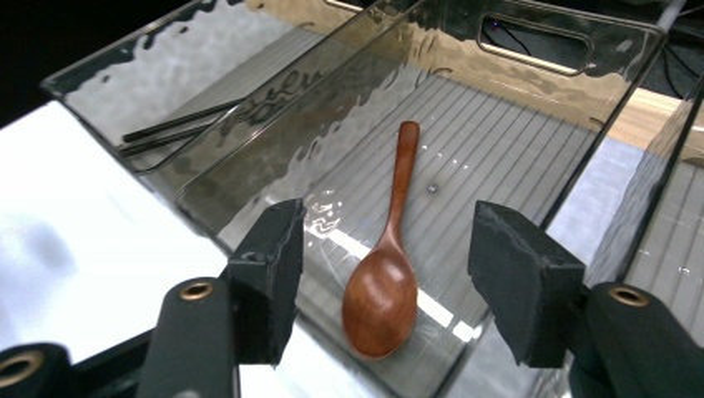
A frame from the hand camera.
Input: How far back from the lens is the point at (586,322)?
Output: Roughly 2.6 in.
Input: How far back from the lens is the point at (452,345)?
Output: Roughly 7.6 in.
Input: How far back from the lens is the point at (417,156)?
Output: Roughly 10.9 in.
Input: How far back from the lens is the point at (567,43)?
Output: Roughly 10.0 in.
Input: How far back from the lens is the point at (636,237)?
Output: Roughly 5.5 in.
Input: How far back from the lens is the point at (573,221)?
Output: Roughly 8.9 in.
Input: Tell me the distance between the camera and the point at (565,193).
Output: Roughly 6.2 in.
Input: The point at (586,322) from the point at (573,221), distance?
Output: Roughly 7.4 in.
